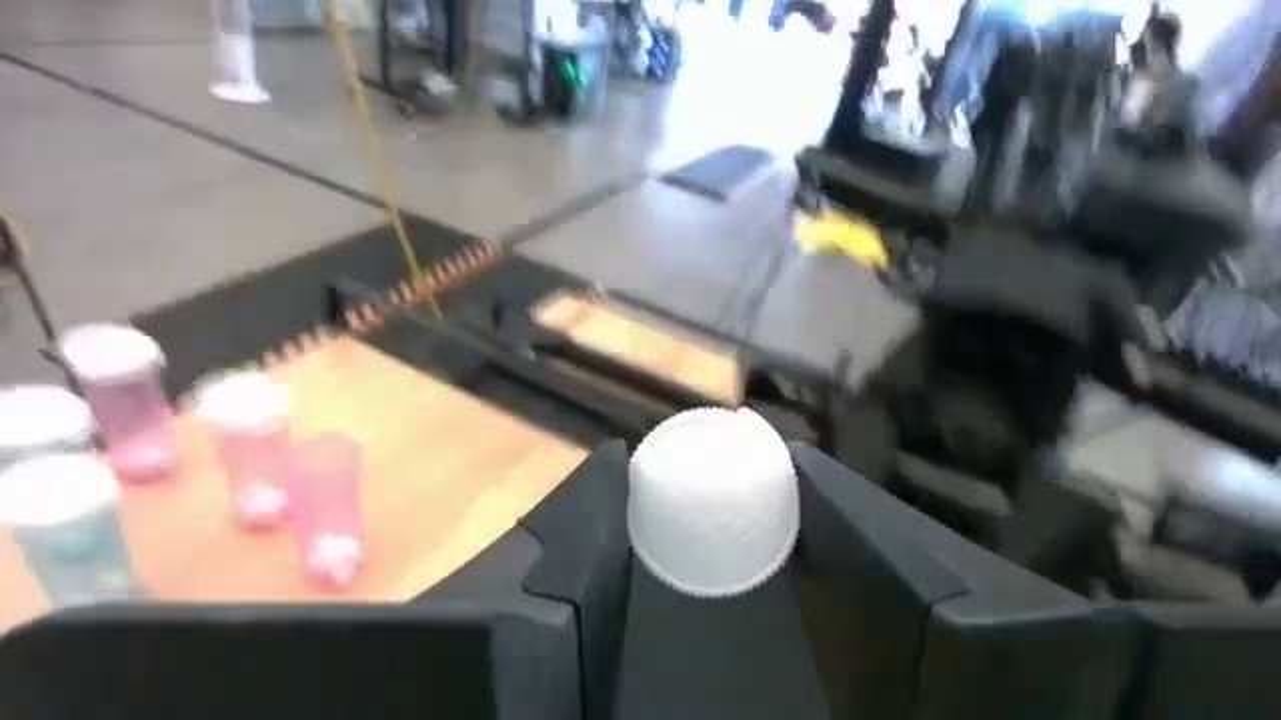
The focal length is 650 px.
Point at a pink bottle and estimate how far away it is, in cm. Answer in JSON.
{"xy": [113, 357], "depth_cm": 24.6}
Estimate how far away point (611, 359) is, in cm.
65.5
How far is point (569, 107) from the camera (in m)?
4.573
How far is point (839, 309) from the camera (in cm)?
284.7
